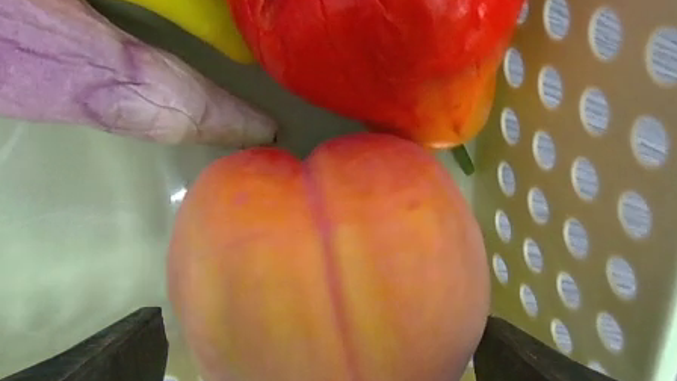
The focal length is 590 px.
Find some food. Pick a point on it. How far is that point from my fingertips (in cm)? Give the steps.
Where the fingertips would meet: pixel (318, 322), depth ~ 14.9 cm
Food: pixel (328, 274), depth ~ 10.9 cm
Forward = object depth - fingertip depth = 10.9 - 14.9 = -4.0 cm
Right of the fingertips ~ 0.2 cm
Down from the fingertips ~ -1.3 cm
Total distance = sqrt(forward**2 + right**2 + down**2) = sqrt((-4.0)**2 + 0.2**2 + (-1.3)**2) = 4.2 cm
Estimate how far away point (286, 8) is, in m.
0.100
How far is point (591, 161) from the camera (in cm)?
11.9
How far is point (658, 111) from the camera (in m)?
0.098
